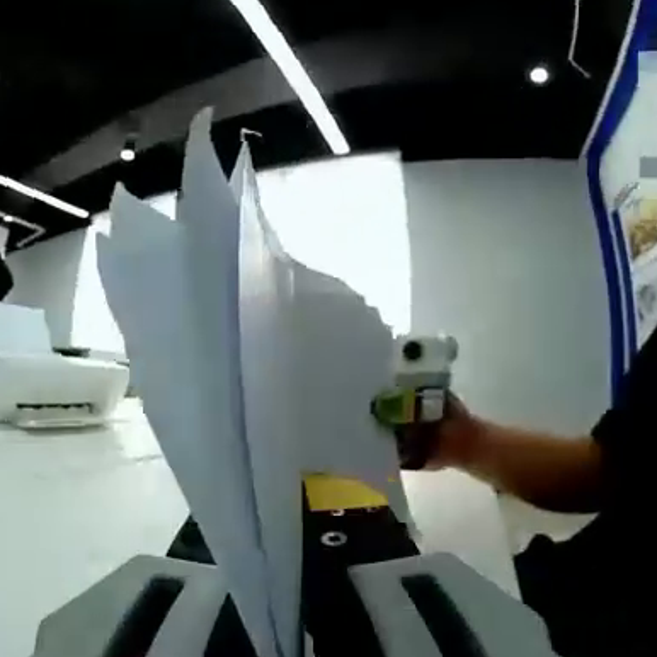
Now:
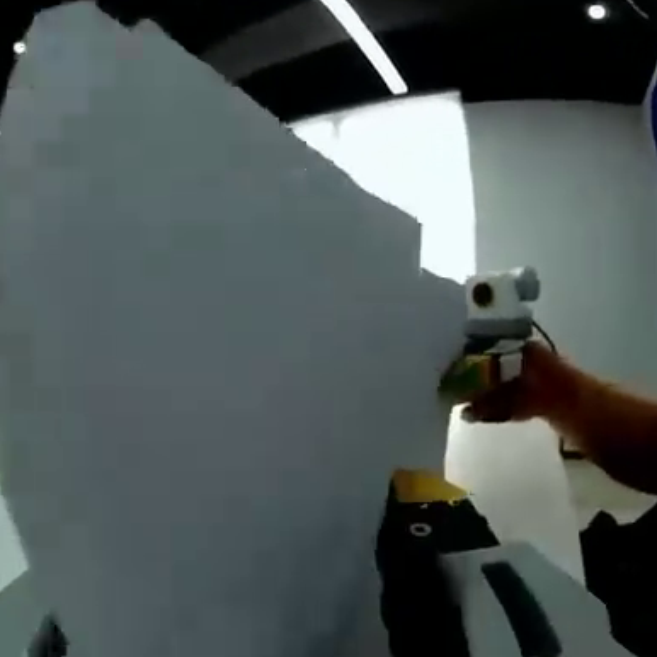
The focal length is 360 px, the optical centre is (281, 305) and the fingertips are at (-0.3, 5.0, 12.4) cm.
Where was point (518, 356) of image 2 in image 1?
[438, 402]
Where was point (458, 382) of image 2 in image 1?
[385, 406]
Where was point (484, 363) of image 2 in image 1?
[409, 400]
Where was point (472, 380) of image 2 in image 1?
[397, 409]
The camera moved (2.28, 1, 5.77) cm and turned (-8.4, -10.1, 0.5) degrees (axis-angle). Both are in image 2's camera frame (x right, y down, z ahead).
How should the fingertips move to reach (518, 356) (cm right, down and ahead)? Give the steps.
In image 1: (438, 402)
Lens distortion: too large to triangulate
Estimated depth: about 27.0 cm
Right of the camera: about 21.3 cm
Down from the camera: about 4.6 cm
From the fingertips = (right, down, depth) - fingertips = (21.3, 4.6, 27.0) - (-0.3, 5.0, 12.4) = (21.6, -0.4, 14.6) cm
Between the fingers? no
